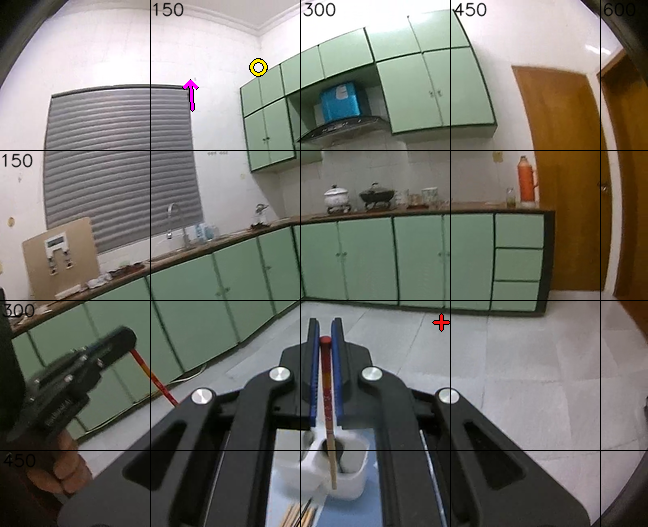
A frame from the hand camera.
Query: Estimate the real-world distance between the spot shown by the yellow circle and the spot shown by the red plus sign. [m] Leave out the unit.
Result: 3.48
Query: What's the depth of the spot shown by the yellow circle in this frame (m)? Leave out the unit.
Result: 2.35
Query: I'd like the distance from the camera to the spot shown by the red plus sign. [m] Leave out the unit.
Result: 1.63
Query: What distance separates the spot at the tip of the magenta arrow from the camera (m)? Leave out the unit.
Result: 1.69
